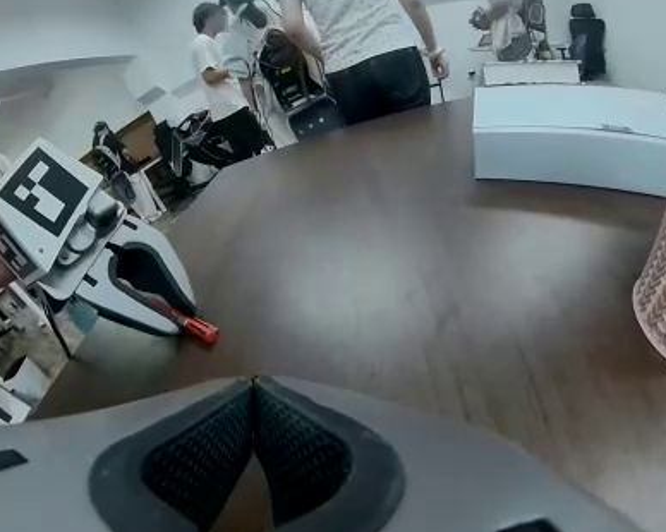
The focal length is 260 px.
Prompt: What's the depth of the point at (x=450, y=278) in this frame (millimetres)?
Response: Looks like 204 mm.

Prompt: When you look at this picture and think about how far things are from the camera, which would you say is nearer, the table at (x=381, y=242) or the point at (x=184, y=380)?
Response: Pretty sure it's the point at (x=184, y=380).

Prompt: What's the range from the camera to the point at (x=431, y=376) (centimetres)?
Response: It's 15 cm away.

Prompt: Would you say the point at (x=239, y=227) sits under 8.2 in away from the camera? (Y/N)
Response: N

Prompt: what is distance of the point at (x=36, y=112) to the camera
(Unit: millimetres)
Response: It's 1786 mm away.

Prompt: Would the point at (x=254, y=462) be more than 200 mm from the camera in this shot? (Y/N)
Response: N

